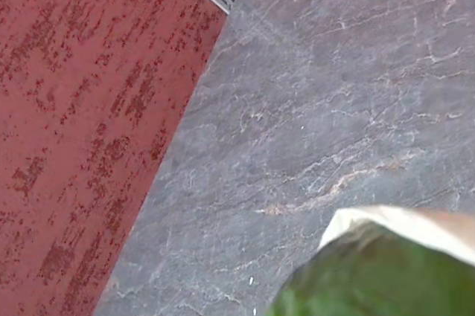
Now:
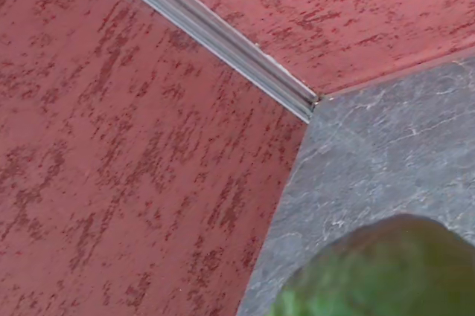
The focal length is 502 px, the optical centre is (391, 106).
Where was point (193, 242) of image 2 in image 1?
[93, 129]
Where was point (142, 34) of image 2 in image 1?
out of view
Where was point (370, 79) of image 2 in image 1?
out of view
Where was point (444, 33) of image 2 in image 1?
out of view
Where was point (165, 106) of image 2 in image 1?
out of view
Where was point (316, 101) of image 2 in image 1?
out of view
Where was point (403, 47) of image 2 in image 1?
out of view
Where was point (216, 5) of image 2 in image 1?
out of view
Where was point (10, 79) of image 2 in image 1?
out of view
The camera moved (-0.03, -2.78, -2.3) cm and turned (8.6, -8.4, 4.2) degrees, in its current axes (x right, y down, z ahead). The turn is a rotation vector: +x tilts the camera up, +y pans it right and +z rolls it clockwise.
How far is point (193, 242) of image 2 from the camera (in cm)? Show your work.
Match in image 1: (93, 129)
Lens distortion: small, but non-square pixels can throw off triangulation
Depth by eye ≈ 70.2 cm
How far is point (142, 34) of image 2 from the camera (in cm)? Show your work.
Match in image 1: out of view, so can't triangulate
Depth by eye ≈ 70.1 cm
